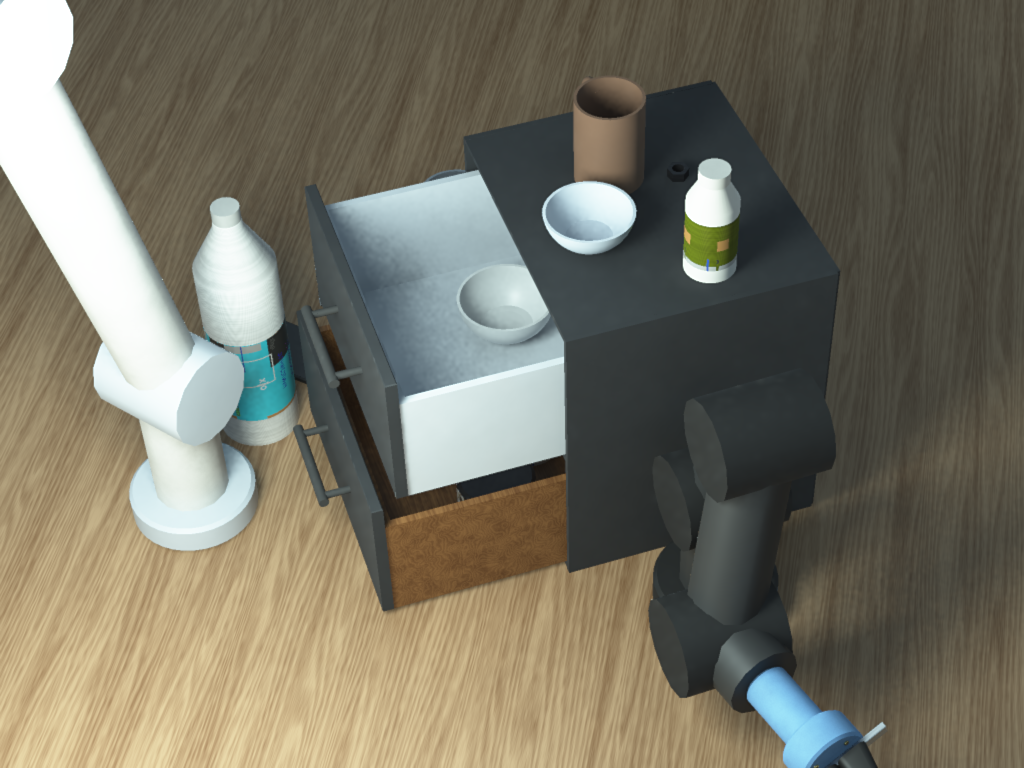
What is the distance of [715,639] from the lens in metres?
1.854

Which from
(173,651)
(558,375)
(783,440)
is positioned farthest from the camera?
(173,651)

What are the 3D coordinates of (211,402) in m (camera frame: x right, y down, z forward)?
(-0.301, 0.019, 2.034)

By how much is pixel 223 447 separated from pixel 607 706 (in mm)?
521

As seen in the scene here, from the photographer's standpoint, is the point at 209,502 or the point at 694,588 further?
the point at 209,502

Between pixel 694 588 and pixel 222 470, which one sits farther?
pixel 222 470

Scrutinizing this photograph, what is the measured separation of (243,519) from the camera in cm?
215.6

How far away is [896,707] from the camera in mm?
1984

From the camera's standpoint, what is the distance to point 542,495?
79.97 inches

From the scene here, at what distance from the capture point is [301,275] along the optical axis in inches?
96.33

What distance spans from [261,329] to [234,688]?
0.378m

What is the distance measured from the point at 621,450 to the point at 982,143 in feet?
2.776

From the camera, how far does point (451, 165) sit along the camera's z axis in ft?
8.477

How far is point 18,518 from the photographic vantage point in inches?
86.15

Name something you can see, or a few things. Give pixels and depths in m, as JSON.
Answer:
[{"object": "bowl", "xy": [589, 216], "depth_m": 1.986}]

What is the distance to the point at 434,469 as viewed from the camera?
195.3 centimetres

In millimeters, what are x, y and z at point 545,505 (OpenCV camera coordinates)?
(34, 122, 2043)

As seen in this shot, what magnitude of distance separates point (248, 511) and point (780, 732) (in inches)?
25.50
